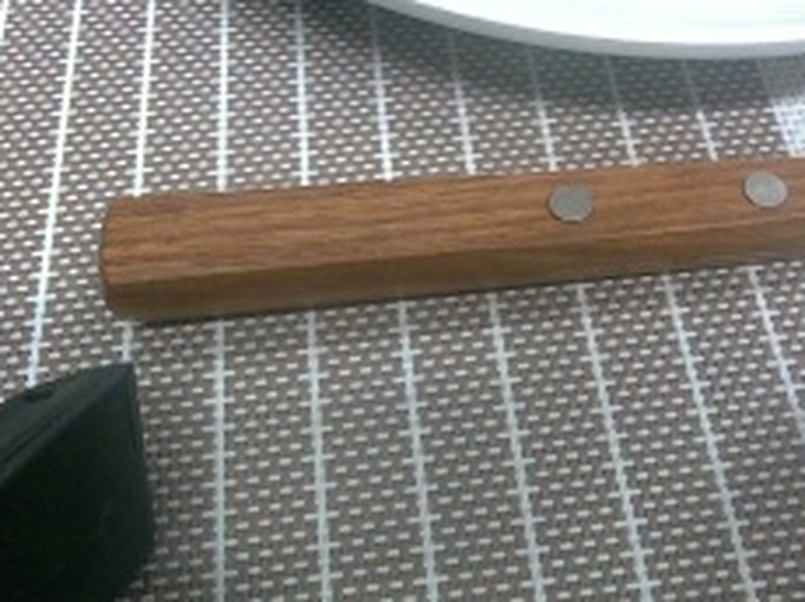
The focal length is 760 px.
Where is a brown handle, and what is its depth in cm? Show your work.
Pixel: (348, 243)
Endpoints: (461, 180), (470, 288)
Span in the image = √((470 - 461)² + (288 - 180)²) = 108 px
Actual span ≈ 1.5 cm
Depth = focal length × actual span / span in the image = 760 × 1.5 / 108 = 10.6 cm
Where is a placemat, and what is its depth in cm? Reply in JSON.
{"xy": [523, 498], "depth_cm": 9.8}
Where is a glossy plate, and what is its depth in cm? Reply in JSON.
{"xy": [708, 5], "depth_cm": 12.0}
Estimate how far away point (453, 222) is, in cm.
10.1
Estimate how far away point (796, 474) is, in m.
0.099
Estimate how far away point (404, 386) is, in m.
0.104
